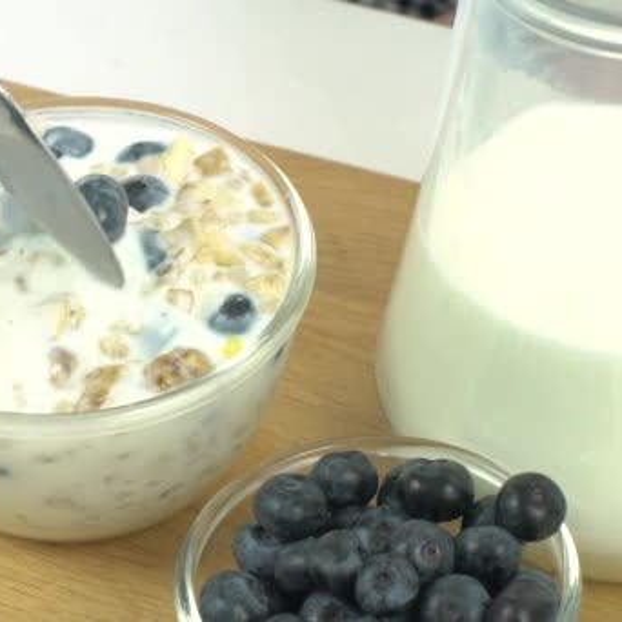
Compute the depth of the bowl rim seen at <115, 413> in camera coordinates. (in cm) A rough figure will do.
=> 56cm
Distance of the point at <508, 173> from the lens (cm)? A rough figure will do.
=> 57cm
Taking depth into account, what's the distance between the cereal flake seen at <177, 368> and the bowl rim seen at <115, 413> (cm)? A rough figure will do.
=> 2cm
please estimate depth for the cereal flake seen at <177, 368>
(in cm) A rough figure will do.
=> 57cm
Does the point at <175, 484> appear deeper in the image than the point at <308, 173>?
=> no
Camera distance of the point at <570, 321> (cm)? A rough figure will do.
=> 56cm
